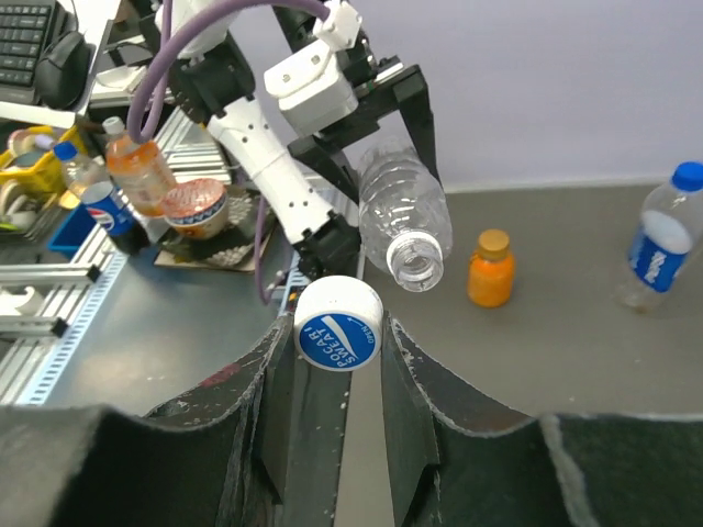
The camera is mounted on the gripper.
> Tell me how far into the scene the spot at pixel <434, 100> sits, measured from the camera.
~76.6 cm
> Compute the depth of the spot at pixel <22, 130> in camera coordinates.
~259.4 cm
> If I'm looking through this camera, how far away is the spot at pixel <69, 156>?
~67.5 cm
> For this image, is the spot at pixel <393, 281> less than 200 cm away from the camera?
yes
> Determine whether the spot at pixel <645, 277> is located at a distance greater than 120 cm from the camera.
no
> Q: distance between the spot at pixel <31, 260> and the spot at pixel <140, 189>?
~167.5 cm
